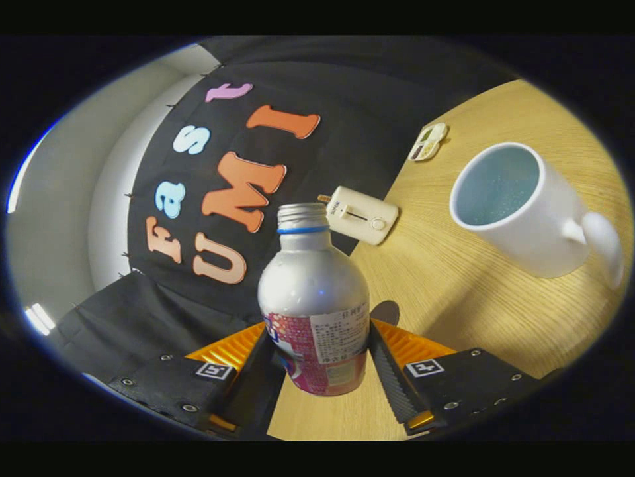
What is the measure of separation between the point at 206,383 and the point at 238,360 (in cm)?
3.0

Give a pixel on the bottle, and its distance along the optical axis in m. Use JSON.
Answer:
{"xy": [314, 302], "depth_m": 0.092}

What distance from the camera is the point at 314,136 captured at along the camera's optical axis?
59.6 centimetres

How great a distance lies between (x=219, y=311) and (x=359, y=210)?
0.938 meters

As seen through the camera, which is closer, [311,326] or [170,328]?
[311,326]

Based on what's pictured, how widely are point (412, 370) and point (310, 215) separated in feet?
0.318

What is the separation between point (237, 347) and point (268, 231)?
66.2cm

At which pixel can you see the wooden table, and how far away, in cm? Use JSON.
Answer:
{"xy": [479, 298], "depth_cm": 12.8}

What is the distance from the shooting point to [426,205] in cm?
31.3

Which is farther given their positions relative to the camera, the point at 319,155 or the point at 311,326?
the point at 319,155

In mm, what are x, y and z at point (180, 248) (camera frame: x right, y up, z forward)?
(-574, -44, 825)

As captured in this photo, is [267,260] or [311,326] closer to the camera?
[311,326]

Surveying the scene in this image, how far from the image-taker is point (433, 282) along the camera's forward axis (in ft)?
0.667

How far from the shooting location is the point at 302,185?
660mm

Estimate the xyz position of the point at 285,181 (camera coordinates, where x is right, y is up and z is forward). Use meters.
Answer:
(-0.096, 0.224, 0.660)

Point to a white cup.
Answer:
[522,211]

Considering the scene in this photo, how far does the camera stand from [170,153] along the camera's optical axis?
67.5 centimetres

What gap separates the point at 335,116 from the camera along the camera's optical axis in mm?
562

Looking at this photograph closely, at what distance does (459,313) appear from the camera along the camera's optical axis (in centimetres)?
14.0

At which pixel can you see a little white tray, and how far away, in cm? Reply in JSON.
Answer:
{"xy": [428, 142], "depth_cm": 36.4}

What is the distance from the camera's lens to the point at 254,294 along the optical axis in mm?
868

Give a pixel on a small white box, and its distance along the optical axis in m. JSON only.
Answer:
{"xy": [362, 215], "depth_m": 0.395}
